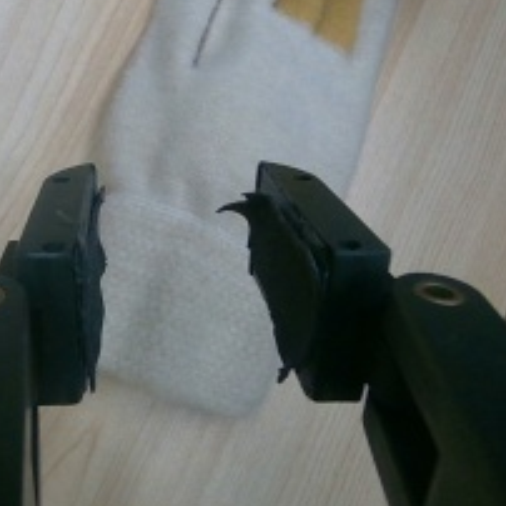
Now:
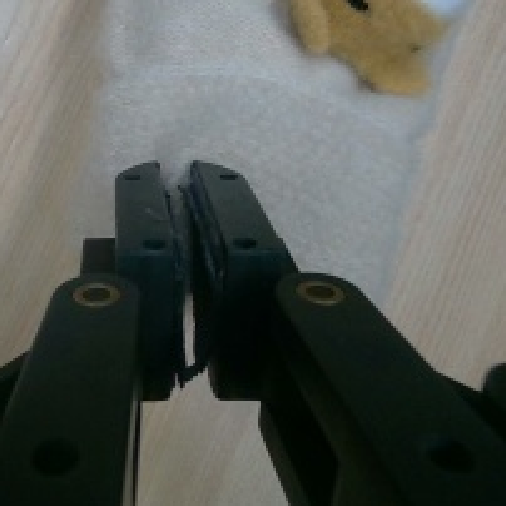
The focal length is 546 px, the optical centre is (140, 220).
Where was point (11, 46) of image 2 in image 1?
[18, 156]
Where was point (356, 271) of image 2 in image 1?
hidden
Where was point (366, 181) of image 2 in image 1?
hidden
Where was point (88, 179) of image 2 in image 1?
hidden
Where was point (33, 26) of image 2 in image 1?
[38, 141]
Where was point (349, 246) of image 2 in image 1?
hidden
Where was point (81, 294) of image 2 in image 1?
on the gripper
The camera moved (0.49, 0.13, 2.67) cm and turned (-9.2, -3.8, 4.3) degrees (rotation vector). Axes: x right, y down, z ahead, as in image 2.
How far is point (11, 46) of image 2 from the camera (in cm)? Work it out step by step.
In image 1: (18, 156)
Lens distortion: small
With the camera's turn undone = (18, 156) rotated by (9.2, 3.8, -4.3) degrees = (45, 74)
Disparity in x = 45 - 11 = 34 px
Pixels from centre = 45 - 140 = -95 px
Depth = (focal length * move right - pixels from centre * move ahead) / disparity = (546 * 0.49 - (-95) * 2.67) / 34 = (267.54 - (-253.65)) / 34 = 521.19 / 34 = 15.3 cm
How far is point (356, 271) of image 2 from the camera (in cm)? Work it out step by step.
In image 1: hidden, so can't triangulate
Estimated depth ≈ 15.4 cm
